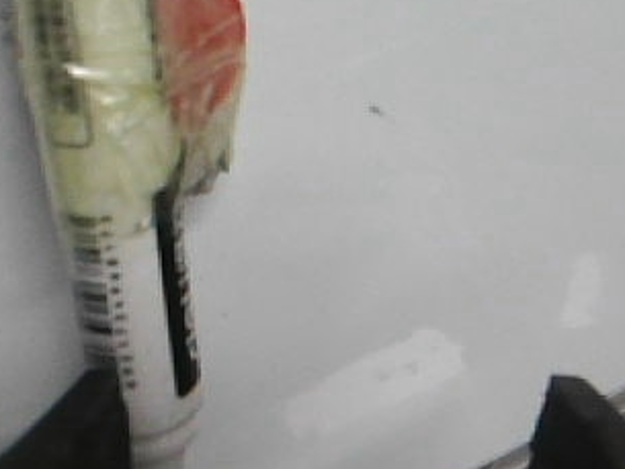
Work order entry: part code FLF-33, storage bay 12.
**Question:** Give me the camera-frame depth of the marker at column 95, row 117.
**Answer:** 11.1 cm from the camera.

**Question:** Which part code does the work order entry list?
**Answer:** Part code FLF-33

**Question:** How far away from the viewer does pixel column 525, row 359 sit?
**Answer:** Approximately 18.3 cm.

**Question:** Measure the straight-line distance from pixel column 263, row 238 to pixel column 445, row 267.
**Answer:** That's roughly 3.3 cm.

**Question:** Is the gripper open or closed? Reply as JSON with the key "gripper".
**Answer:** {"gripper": "open"}

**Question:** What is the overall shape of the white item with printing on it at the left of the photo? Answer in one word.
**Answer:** Cylindrical

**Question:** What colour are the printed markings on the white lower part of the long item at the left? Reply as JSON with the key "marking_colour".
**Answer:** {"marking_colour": "black"}

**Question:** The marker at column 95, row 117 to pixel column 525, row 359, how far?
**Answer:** Best guess: 10.1 cm.

